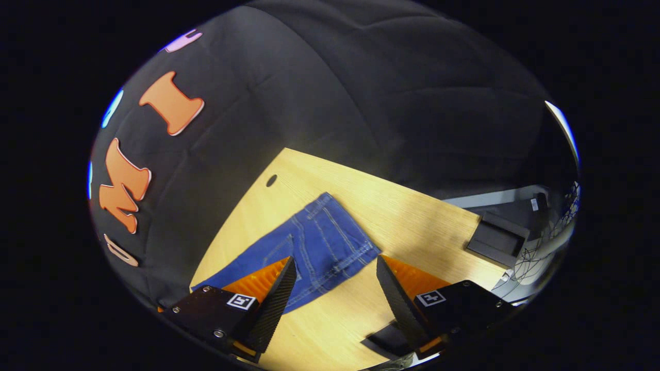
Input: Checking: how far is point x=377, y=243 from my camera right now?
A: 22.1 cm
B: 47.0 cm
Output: A
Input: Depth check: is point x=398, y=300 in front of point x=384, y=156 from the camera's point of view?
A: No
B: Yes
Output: B
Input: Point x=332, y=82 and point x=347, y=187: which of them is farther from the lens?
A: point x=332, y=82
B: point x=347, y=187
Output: A
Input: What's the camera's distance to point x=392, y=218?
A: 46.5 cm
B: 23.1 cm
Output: B
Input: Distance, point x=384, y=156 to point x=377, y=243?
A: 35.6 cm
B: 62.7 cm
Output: B
